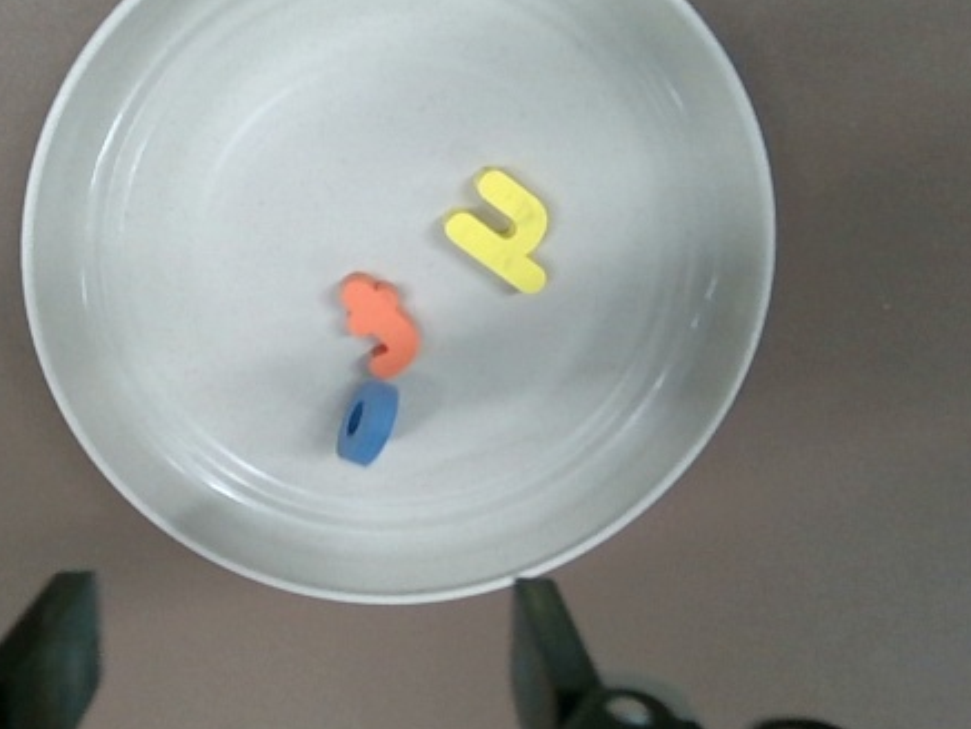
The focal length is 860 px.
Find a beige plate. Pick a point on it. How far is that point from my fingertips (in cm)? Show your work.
Where the fingertips would meet: at (310, 610), depth: about 16.4 cm
Beige plate: at (209, 118), depth: about 23.0 cm
Ahead = object depth - fingertip depth = 23.0 - 16.4 = 6.6 cm
Right of the fingertips: about -3.1 cm
Down from the fingertips: about -10.7 cm
Total distance = sqrt(ahead^2 + right^2 + down^2) = sqrt(6.6^2 + (-3.1)^2 + (-10.7)^2) = 12.9 cm
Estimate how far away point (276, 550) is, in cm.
26.1
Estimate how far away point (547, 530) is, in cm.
26.1
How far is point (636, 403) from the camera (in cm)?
25.4
